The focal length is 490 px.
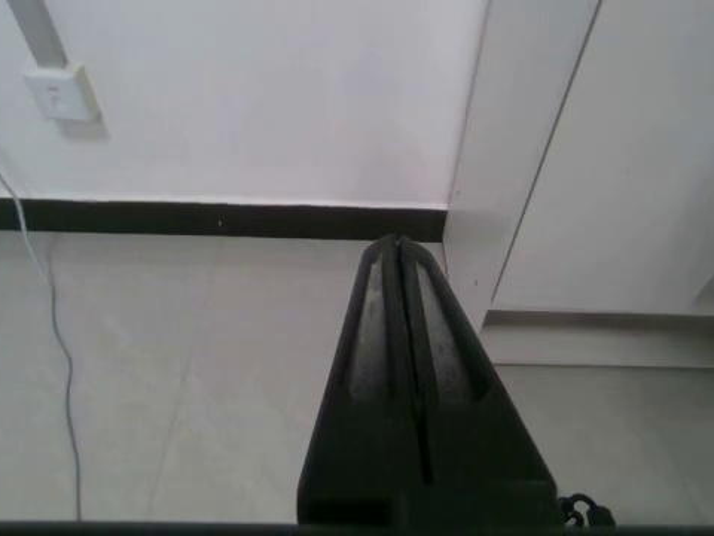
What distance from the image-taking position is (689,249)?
0.448 meters

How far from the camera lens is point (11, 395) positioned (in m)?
0.551

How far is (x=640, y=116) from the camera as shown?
13.80 inches

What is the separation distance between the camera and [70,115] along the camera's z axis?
22.32 inches

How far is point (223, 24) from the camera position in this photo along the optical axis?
52.0cm

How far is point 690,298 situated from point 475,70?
337mm

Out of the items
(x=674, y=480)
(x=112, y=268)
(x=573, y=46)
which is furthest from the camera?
(x=112, y=268)

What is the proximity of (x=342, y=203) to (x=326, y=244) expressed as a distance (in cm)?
7.1

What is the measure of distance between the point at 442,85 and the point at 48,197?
21.67 inches

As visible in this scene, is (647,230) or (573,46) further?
(647,230)

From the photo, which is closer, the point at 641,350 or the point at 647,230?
the point at 647,230

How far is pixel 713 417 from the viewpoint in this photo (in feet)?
1.894

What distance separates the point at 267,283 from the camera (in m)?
0.671

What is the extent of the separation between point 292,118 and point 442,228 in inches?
10.48

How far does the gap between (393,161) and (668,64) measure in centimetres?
35.6

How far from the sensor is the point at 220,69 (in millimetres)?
554

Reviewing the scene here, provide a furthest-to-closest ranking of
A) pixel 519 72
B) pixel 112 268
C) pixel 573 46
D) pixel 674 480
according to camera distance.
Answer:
pixel 112 268 → pixel 674 480 → pixel 519 72 → pixel 573 46

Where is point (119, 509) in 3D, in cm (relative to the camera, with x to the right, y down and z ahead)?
(-23.9, 24.3, 48.0)

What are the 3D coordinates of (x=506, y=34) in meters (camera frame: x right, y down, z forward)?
(0.137, -0.214, 0.446)

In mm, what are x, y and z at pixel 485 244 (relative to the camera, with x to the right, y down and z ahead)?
(135, -24, 514)

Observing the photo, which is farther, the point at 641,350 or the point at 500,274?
the point at 641,350

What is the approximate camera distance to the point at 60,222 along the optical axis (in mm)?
692

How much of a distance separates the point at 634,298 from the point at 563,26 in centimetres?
29.6
